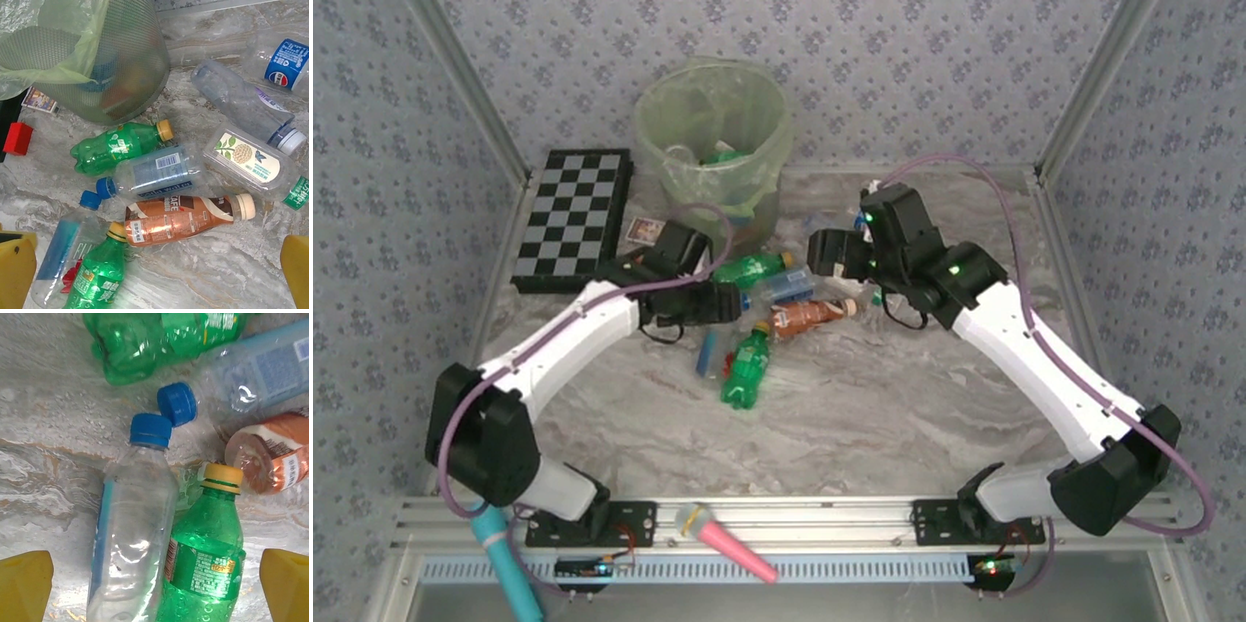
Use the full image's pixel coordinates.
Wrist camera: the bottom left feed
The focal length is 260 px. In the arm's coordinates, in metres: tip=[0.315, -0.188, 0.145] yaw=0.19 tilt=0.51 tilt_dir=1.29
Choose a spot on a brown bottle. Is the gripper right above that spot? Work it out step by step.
Brown bottle: at (291, 449)
Where the gripper would land: (126, 522)
Gap right in the picture ≈ 0.119 m
Gap up in the picture ≈ 0.048 m
Picture right, in the arm's axes = (cos(yaw), sin(yaw)) = (cos(0.19), sin(0.19)) = (0.982, 0.189)
Picture up, in the arm's axes = (-sin(yaw), cos(yaw)) = (-0.189, 0.982)
Move = gap right · picture right + gap up · picture up = 0.119 · (0.982, 0.189) + 0.048 · (-0.189, 0.982) = (0.108, 0.070) m
Goal = tip + move = (0.315, -0.188) + (0.108, 0.070) = (0.423, -0.118) m
Distance to move = √(0.108² + 0.070²) = 0.129 m
Lined up (within 0.02 m)? 0.129 ≥ 0.02, so no
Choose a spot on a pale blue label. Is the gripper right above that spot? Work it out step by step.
Pale blue label: at (264, 368)
Where the gripper would land: (126, 522)
Gap right in the picture ≈ 0.100 m
Gap up in the picture ≈ 0.107 m
Picture right, in the arm's axes = (cos(yaw), sin(yaw)) = (cos(0.19), sin(0.19)) = (0.982, 0.189)
Picture up, in the arm's axes = (-sin(yaw), cos(yaw)) = (-0.189, 0.982)
Move = gap right · picture right + gap up · picture up = 0.100 · (0.982, 0.189) + 0.107 · (-0.189, 0.982) = (0.078, 0.124) m
Goal = tip + move = (0.315, -0.188) + (0.078, 0.124) = (0.393, -0.064) m
Distance to move = √(0.078² + 0.124²) = 0.146 m
Lined up (within 0.02 m)? 0.146 ≥ 0.02, so no
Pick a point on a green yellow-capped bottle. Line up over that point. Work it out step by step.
Green yellow-capped bottle: at (207, 563)
Where the gripper would land: (126, 522)
Gap right in the picture ≈ 0.055 m
Gap up in the picture ≈ -0.031 m
Picture right, in the arm's axes = (cos(yaw), sin(yaw)) = (cos(0.19), sin(0.19)) = (0.982, 0.189)
Picture up, in the arm's axes = (-sin(yaw), cos(yaw)) = (-0.189, 0.982)
Move = gap right · picture right + gap up · picture up = 0.055 · (0.982, 0.189) + (-0.031) · (-0.189, 0.982) = (0.060, -0.020) m
Goal = tip + move = (0.315, -0.188) + (0.060, -0.020) = (0.375, -0.208) m
Distance to move = √(0.060² + (-0.020)²) = 0.063 m
Already lined up (within 0.02 m)? 0.063 ≥ 0.02, so no
